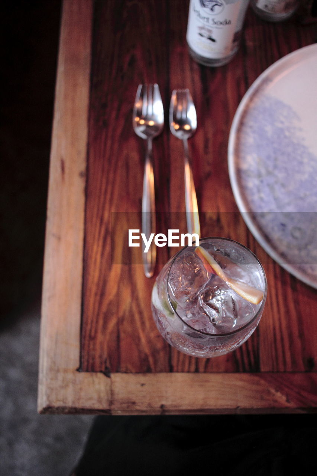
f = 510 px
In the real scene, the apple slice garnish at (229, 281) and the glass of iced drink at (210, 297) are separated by 3.4 cm, point to point.
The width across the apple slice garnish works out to 1.6 cm.
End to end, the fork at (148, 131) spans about 18.1 cm.
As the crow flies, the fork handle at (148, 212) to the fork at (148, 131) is 7.9 cm.
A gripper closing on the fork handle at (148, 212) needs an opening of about 1.1 cm.
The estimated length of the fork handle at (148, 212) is 12.8 cm.
